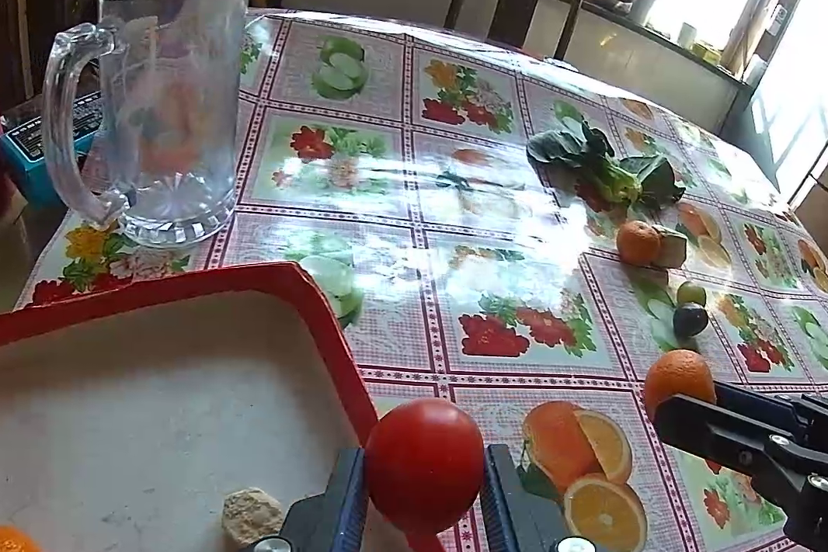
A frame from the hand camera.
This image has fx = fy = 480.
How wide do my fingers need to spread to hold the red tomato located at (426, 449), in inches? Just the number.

1.1

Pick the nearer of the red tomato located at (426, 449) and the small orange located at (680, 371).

red tomato

